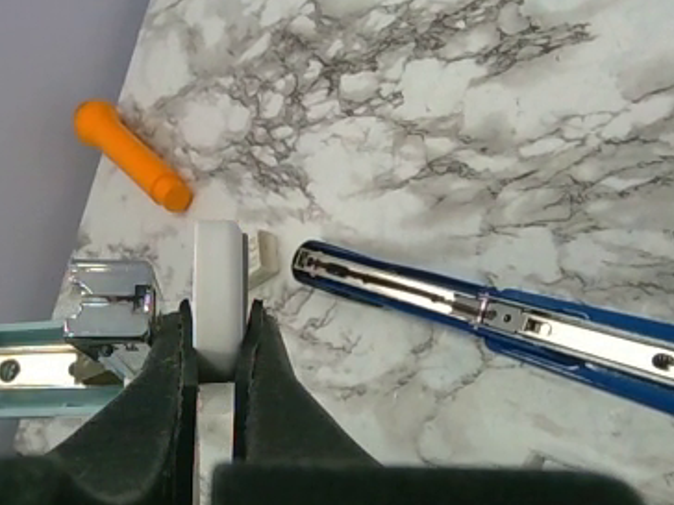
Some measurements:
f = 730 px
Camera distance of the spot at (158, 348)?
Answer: Approx. 12.6 cm.
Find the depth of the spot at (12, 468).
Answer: Approx. 3.3 cm.
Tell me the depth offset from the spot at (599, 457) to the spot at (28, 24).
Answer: Approx. 41.6 cm.
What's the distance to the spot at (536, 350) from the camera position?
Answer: Approx. 33.1 cm.
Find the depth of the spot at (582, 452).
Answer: Approx. 32.6 cm.
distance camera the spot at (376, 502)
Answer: Approx. 3.4 cm.
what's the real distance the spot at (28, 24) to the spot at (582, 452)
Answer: Approx. 68.0 cm.
